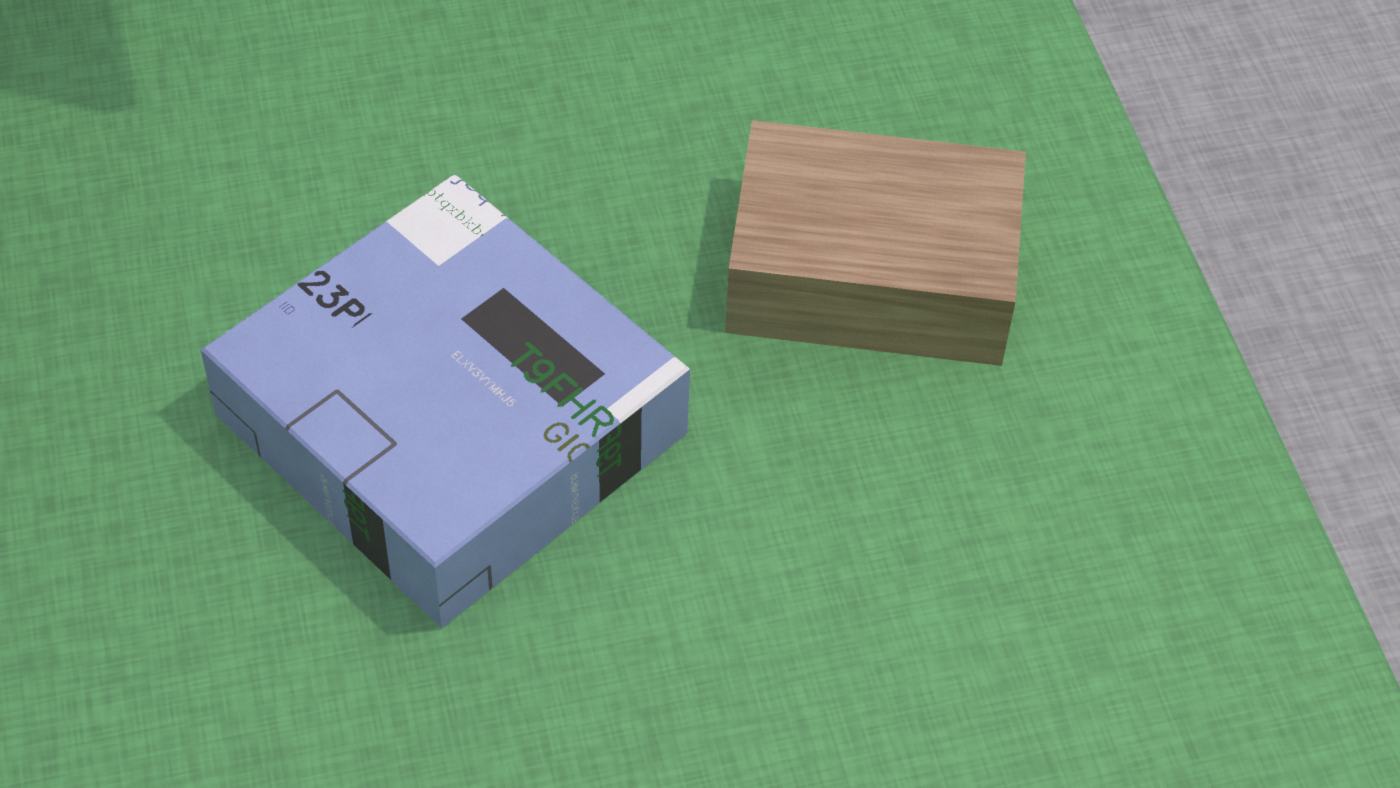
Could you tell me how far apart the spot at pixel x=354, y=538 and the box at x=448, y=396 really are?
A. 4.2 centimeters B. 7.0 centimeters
A.

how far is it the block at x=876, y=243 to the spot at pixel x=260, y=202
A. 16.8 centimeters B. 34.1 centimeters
A.

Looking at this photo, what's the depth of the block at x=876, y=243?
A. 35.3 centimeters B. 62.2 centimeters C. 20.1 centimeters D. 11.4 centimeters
B.

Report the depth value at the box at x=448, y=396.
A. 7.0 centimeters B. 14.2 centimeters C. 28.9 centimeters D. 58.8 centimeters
D.

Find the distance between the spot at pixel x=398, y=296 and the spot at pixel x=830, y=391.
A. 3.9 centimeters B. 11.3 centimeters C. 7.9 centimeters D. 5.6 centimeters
B.

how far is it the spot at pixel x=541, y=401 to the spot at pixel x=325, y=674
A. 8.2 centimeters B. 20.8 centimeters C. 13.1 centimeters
A.

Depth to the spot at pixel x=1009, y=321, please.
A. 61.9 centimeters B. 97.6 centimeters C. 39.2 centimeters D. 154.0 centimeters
A.

